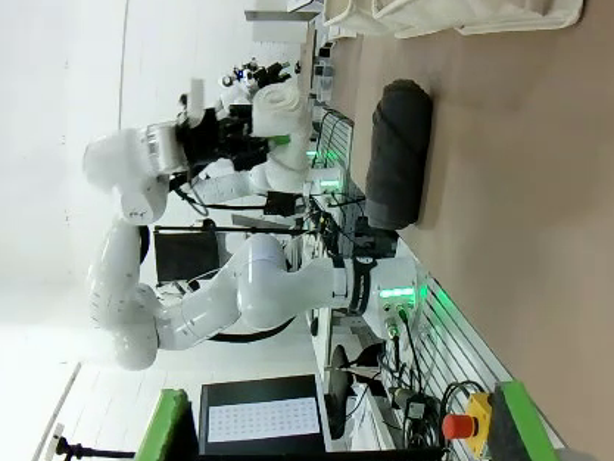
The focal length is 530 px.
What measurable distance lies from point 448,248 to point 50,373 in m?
4.020

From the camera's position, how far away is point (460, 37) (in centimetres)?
63.7

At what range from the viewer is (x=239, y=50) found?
4.762m

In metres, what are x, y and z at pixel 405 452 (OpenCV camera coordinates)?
(0.163, 0.374, 0.837)

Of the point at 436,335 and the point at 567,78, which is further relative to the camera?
the point at 436,335

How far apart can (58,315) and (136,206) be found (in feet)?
14.283

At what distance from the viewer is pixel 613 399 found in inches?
12.41

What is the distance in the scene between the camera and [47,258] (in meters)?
4.940

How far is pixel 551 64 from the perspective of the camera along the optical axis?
0.421m

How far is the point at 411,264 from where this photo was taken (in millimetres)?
1162

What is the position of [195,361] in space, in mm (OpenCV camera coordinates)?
(-934, 1069, 4267)

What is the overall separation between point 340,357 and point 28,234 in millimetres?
3793

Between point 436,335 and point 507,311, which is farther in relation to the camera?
point 436,335

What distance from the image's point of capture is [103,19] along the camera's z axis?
14.615ft

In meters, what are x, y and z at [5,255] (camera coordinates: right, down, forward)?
(-3.069, 0.210, 4.842)

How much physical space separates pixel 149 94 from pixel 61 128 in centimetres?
90.9

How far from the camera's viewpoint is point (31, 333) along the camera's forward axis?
167.76 inches

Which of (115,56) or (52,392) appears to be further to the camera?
(115,56)

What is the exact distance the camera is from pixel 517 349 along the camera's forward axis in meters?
0.457

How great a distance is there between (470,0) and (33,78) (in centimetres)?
506.5

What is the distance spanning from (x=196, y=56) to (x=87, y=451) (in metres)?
4.455

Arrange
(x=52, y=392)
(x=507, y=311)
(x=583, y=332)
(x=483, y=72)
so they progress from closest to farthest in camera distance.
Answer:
(x=583, y=332) < (x=507, y=311) < (x=483, y=72) < (x=52, y=392)

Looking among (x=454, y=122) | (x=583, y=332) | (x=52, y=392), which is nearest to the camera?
(x=583, y=332)
